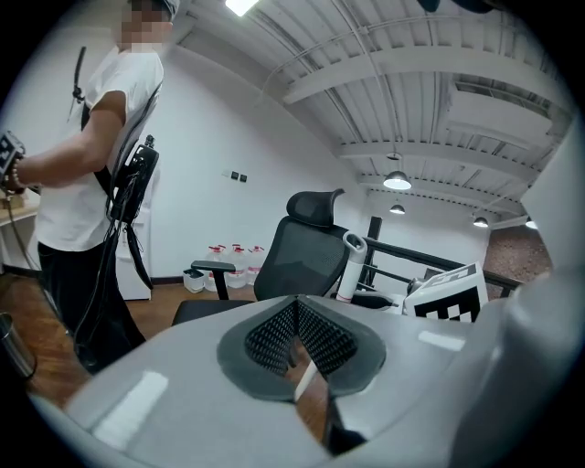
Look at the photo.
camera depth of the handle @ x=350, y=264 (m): 0.18
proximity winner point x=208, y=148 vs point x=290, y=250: point x=290, y=250
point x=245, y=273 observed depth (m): 1.70
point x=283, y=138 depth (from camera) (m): 1.80
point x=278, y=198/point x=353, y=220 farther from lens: point x=353, y=220
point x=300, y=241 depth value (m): 0.59
